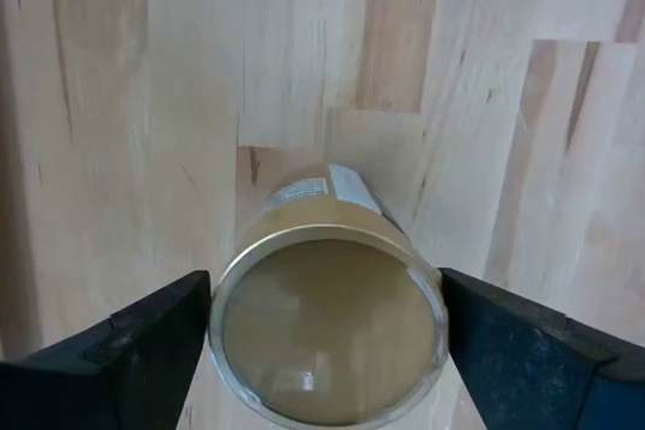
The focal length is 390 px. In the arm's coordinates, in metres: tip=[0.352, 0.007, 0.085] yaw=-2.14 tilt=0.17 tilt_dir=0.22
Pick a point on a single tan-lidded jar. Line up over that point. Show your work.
Single tan-lidded jar: pixel (324, 313)
Where the gripper would land: (318, 285)
Offset right in the picture ≈ 0.002 m
Offset up in the picture ≈ -0.001 m
Picture right, in the arm's axes = (cos(yaw), sin(yaw)) = (cos(-2.14), sin(-2.14)) = (-0.539, -0.842)
Picture up, in the arm's axes = (-sin(yaw), cos(yaw)) = (0.842, -0.539)
Move = offset right · picture right + offset up · picture up = 0.002 · (-0.539, -0.842) + (-0.001) · (0.842, -0.539) = (-0.002, -0.001) m
New position = tip + move = (0.352, 0.007) + (-0.002, -0.001) = (0.350, 0.006) m
Length of the move = √((-0.002)² + (-0.001)²) = 0.002 m
Lined up before moving (within 0.02 m)? 0.002 < 0.02, so yes
